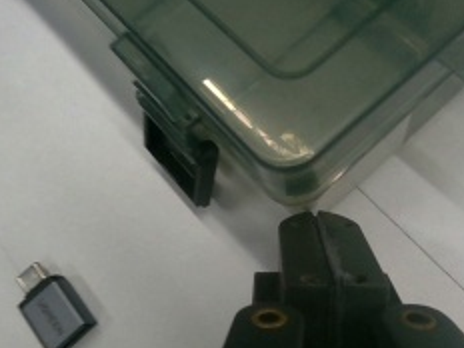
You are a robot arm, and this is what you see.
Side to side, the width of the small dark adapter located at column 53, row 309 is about 0.6 inches.
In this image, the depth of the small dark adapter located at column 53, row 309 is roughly 4.8 inches.
